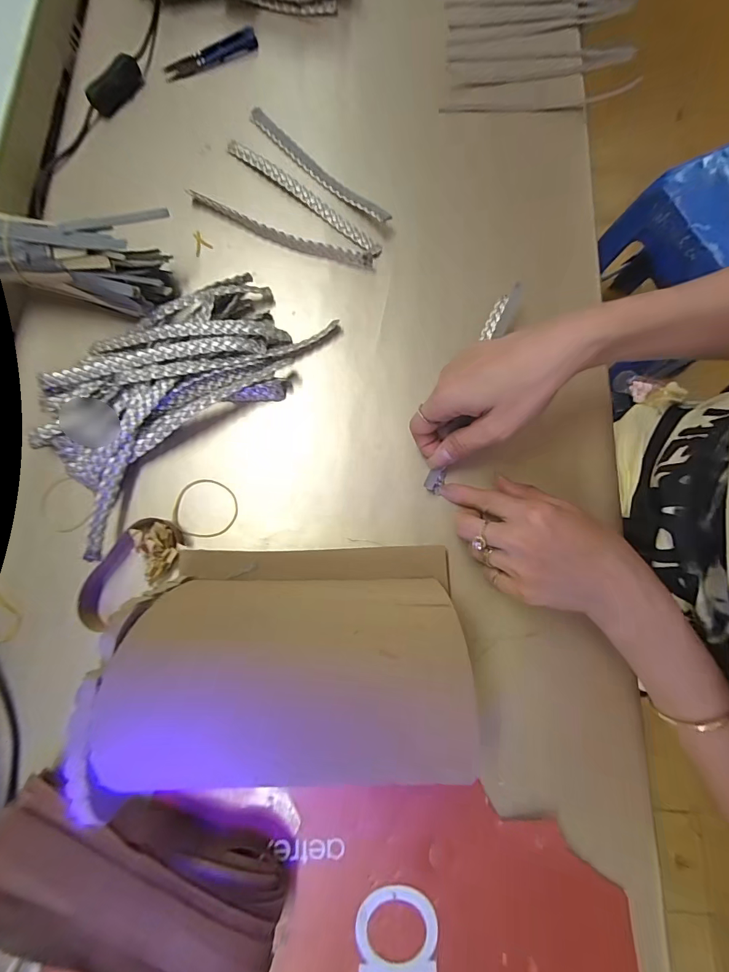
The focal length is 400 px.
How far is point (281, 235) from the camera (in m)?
0.36
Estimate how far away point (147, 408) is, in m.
0.32
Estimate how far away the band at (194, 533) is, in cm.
32.5
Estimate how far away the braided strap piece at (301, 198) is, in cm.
37.4
